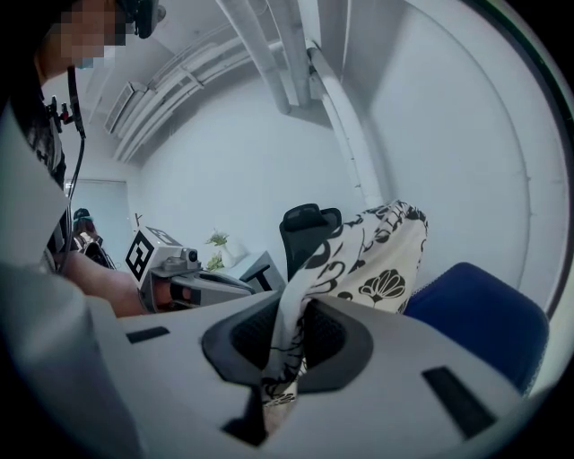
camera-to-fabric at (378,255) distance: 10.6 cm
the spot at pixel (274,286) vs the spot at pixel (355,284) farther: The spot at pixel (274,286)
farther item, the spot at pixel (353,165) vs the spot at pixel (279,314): The spot at pixel (353,165)
